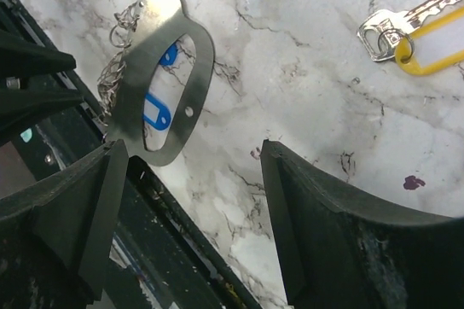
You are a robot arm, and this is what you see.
Q: Along the line the hand is pointing, how far ahead of the fingertips does the blue-tagged key near (159, 121) lie?
a. 0.084 m b. 0.164 m c. 0.317 m d. 0.044 m
A: a
Q: Is the gripper currently to the right of the blue-tagged key near (159, 121), so that it must move left?
a. No b. Yes
A: b
Q: The yellow key near (442, 43) — how far ahead of the fingertips along the approach axis?
a. 0.019 m b. 0.201 m c. 0.092 m d. 0.042 m
A: d
Q: What lateral offset do the fingertips have to make up to be aligned with the yellow key near (442, 43)?
a. right by 0.119 m b. left by 0.119 m
A: a
